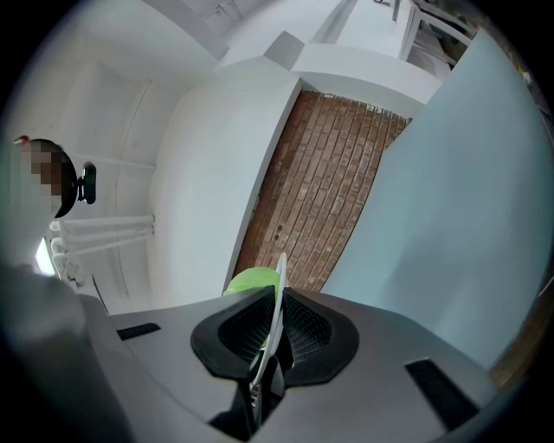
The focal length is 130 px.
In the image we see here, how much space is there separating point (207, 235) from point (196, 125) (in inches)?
40.18

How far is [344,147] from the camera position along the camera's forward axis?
689 mm

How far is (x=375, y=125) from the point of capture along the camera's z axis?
601 millimetres

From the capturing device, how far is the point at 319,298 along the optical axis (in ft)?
0.261

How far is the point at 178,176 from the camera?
1011 millimetres

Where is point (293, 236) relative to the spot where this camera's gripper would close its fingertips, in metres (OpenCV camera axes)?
(0.106, 0.043, 0.737)

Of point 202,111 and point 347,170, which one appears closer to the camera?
point 347,170

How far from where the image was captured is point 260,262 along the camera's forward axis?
939 millimetres

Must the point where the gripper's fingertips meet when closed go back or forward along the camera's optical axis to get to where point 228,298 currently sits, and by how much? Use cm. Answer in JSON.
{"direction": "back", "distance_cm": 3.1}

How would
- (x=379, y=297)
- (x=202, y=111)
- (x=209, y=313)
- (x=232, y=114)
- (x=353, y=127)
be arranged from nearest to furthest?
(x=209, y=313)
(x=379, y=297)
(x=353, y=127)
(x=232, y=114)
(x=202, y=111)

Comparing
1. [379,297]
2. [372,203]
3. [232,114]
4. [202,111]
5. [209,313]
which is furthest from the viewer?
[202,111]

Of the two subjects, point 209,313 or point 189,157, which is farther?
point 189,157

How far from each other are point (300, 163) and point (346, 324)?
2.828 ft

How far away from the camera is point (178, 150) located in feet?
3.305

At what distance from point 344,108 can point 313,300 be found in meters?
1.082

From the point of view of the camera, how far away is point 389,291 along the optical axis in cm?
22.4

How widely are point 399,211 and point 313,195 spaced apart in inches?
20.00

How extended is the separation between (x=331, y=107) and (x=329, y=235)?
2.844ft

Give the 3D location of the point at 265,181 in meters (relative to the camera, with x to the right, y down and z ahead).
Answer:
(-0.087, -0.283, 0.879)

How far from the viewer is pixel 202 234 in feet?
3.065

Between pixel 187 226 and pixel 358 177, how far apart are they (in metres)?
1.331

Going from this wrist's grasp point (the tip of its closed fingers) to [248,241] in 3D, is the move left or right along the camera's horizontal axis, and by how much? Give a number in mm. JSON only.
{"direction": "left", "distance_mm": 211}

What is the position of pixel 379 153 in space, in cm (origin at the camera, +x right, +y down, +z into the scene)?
(61.4, -41.3, 61.6)

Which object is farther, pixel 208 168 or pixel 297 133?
pixel 208 168

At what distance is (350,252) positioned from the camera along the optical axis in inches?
24.48

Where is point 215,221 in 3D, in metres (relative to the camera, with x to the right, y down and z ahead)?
(-0.448, -0.006, 0.879)

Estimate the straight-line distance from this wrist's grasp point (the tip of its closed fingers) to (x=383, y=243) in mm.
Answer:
422
